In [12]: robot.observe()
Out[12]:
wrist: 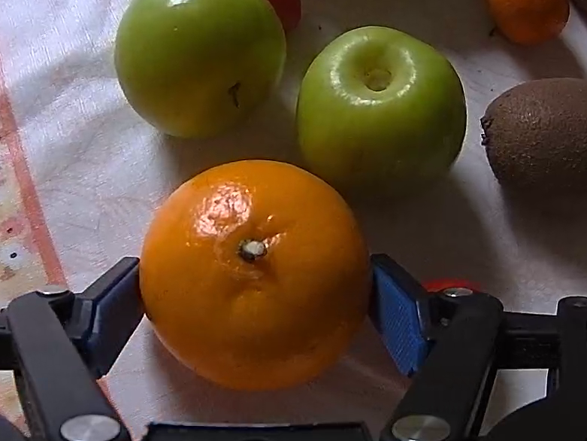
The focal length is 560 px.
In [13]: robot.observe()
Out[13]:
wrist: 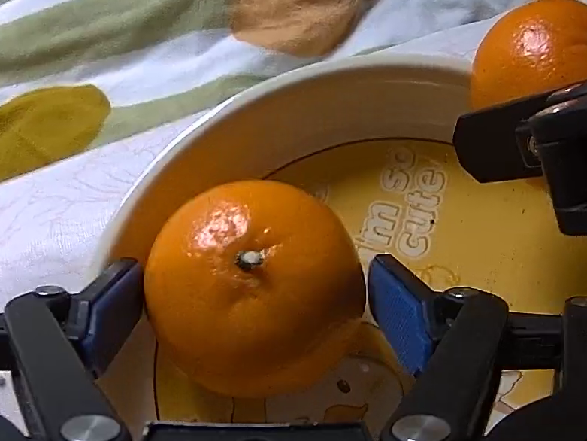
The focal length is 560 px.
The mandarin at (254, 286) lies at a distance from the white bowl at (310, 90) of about 0.082 meters.
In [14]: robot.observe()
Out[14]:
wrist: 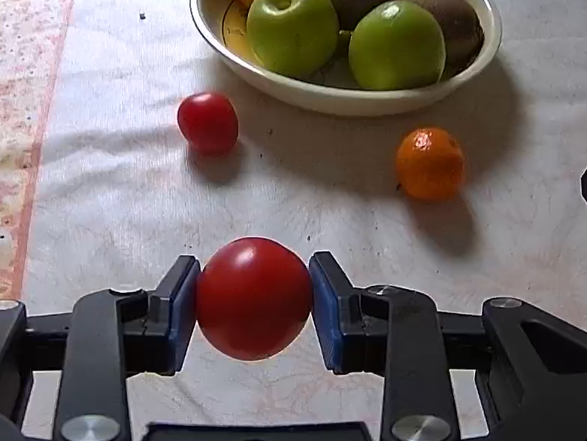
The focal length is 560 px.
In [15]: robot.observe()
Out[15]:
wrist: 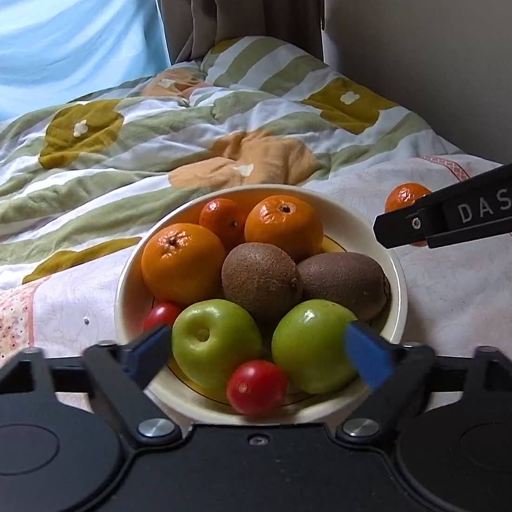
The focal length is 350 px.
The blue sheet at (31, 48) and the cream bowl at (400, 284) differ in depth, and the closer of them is the cream bowl.
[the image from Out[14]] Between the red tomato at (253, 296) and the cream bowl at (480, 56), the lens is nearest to the red tomato.
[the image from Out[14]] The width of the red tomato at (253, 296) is 0.029 meters.
